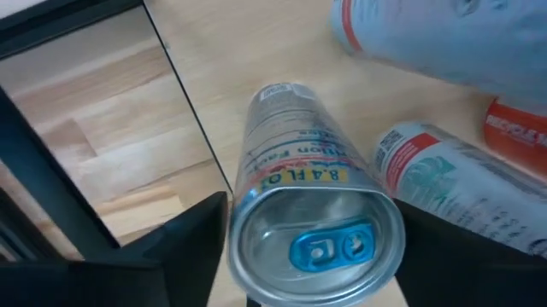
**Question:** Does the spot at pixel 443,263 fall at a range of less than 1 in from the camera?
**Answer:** nope

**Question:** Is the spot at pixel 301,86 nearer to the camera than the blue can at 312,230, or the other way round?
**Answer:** the blue can at 312,230

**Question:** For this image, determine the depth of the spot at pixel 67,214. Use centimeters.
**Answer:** approx. 6.9 cm

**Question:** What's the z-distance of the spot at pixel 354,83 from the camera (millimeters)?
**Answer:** approx. 191 mm

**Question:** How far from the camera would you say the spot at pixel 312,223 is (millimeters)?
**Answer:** approx. 77 mm

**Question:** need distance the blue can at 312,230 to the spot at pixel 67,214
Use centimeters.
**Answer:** approx. 6.3 cm

